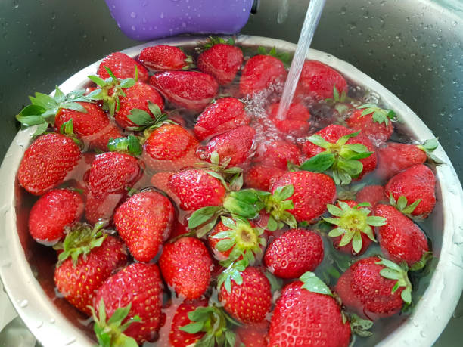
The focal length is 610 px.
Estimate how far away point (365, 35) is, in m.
0.478
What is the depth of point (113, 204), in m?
0.342
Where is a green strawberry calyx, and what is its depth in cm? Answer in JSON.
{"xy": [50, 108], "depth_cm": 36.3}
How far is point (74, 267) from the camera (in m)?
0.308
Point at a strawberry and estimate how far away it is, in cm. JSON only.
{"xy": [86, 263], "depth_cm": 30.9}
